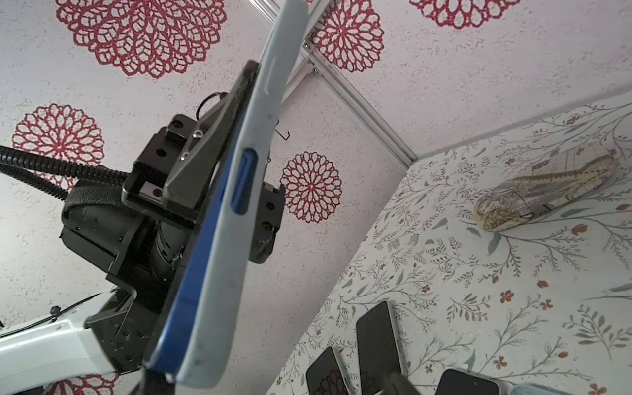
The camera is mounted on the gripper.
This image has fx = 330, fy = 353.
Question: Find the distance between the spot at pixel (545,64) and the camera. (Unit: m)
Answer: approximately 0.590 metres

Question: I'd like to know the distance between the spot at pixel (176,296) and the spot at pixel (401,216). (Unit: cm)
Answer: approximately 69.6 centimetres

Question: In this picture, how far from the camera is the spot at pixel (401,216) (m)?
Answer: approximately 0.740 metres

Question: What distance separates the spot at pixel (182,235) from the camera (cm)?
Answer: approximately 21.6 centimetres

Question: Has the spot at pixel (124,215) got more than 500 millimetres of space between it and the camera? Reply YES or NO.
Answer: NO

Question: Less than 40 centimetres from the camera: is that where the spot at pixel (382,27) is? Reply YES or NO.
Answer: NO

